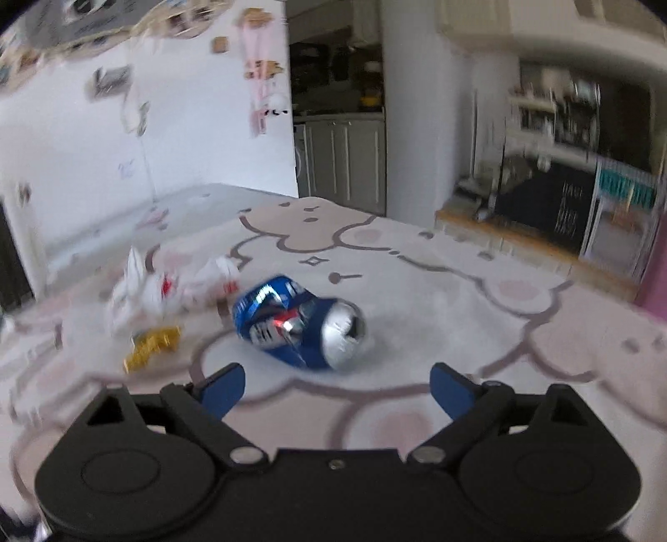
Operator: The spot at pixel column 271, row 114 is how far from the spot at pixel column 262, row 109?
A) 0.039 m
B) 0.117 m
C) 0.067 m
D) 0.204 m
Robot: A) 0.039 m
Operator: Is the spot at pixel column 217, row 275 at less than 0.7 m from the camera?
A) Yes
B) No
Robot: A) Yes
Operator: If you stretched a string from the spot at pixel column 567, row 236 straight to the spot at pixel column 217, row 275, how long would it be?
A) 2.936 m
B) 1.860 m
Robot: B) 1.860 m
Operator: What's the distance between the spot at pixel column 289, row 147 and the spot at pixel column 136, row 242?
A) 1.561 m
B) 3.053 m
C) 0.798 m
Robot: C) 0.798 m
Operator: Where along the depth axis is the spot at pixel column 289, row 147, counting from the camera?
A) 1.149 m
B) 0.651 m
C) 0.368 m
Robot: A) 1.149 m
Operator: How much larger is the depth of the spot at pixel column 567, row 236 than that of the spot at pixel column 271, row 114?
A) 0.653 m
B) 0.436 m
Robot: B) 0.436 m
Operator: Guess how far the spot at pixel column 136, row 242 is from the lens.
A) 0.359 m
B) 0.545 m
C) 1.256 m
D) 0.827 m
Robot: B) 0.545 m
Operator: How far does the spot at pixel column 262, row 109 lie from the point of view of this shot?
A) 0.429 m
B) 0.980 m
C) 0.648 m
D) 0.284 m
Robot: B) 0.980 m
